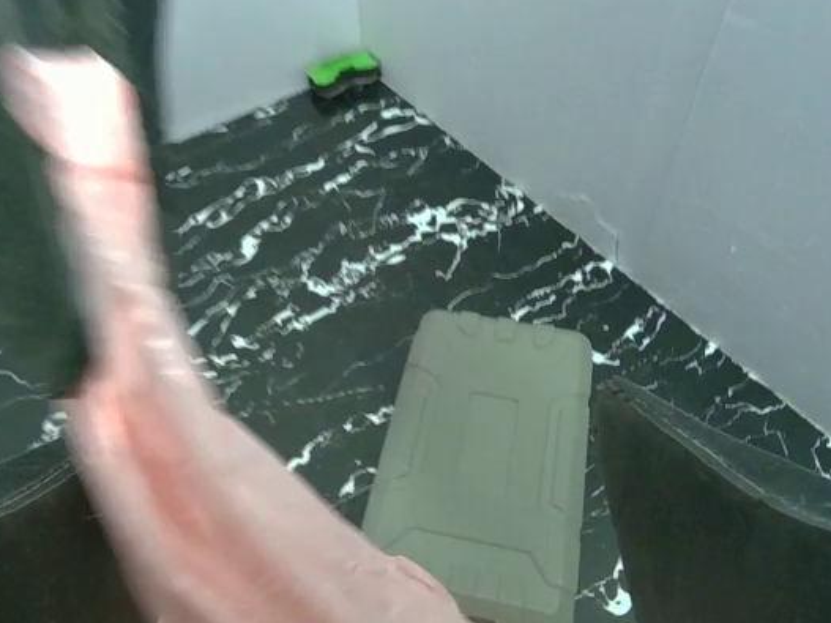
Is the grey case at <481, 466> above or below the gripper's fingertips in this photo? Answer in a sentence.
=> In the photo, the grey case at <481, 466> is below the gripper's fingertips.
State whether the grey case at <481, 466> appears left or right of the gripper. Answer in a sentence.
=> For alignment with the grey case at <481, 466>, the direction of travel is right.
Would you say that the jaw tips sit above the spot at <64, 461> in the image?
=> Yes.
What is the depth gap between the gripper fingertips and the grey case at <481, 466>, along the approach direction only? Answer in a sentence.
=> For the fingertips to be even with the grey case at <481, 466>, the arm must advance 4.0 inches.
